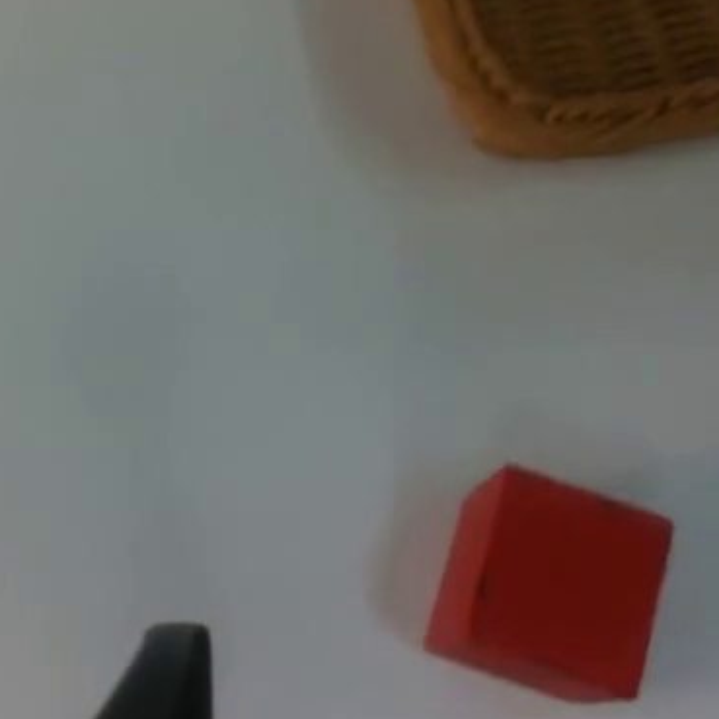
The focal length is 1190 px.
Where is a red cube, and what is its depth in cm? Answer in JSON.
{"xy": [552, 581], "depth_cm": 31.7}
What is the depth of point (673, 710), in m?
0.358
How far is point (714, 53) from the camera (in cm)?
41.2
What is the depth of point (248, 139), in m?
0.406
